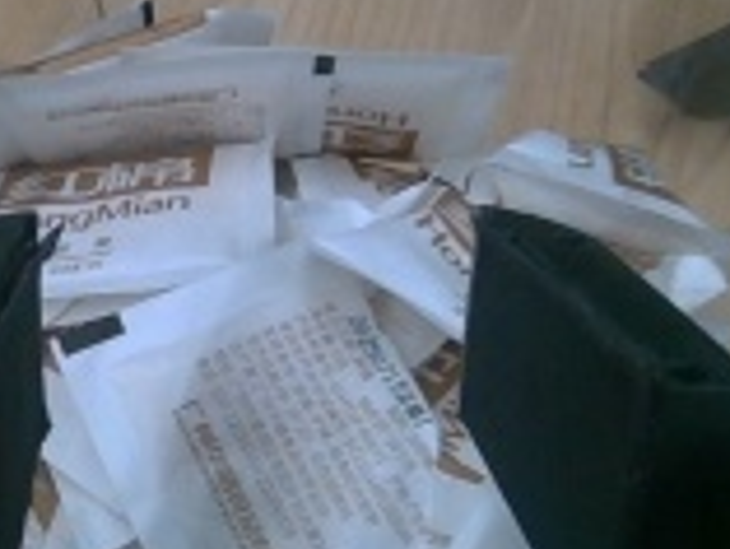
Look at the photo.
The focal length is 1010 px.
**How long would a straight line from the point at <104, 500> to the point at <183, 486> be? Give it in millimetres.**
About 17 millimetres.

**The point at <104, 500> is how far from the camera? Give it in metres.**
Close to 0.150 metres.

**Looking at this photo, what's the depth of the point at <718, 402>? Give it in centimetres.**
Its depth is about 7.7 centimetres.

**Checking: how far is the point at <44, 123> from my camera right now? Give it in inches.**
Around 7.0 inches.

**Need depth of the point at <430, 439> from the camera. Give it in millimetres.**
Its depth is about 150 millimetres.

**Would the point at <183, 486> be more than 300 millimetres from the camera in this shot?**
No.

